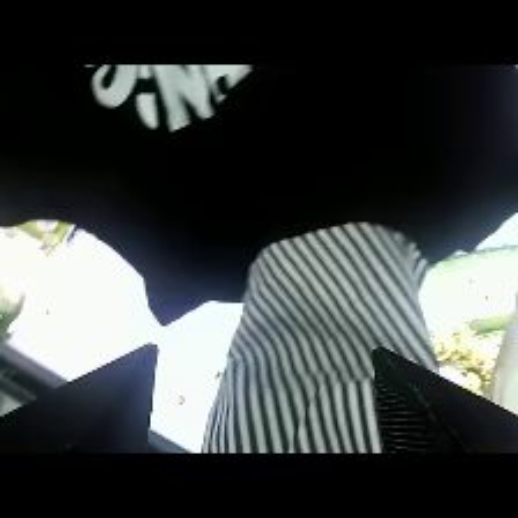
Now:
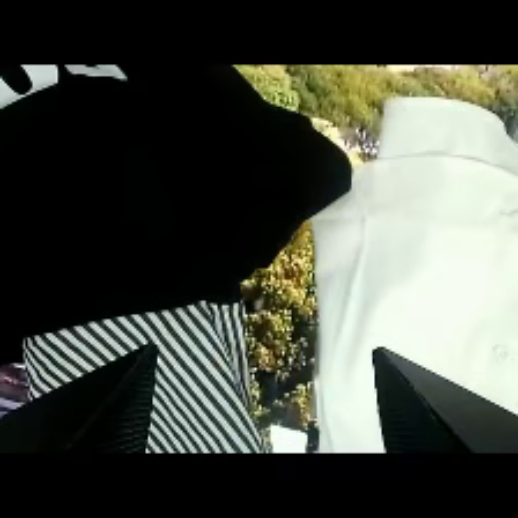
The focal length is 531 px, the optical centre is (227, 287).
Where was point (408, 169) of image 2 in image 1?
out of view
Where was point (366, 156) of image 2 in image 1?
out of view
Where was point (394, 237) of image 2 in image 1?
out of view
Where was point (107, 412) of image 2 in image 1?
on the gripper
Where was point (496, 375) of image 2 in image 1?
out of view
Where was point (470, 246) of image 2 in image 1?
out of view
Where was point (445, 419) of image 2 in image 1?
on the gripper
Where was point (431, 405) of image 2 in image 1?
on the gripper
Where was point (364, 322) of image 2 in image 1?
out of view
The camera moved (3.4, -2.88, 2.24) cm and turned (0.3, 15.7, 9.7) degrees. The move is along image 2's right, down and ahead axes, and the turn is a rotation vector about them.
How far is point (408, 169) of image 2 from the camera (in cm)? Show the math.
Match in image 1: out of view, so can't triangulate
Depth by eye ≈ 39.5 cm
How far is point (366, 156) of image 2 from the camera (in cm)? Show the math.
Match in image 1: out of view, so can't triangulate
Depth by eye ≈ 39.4 cm
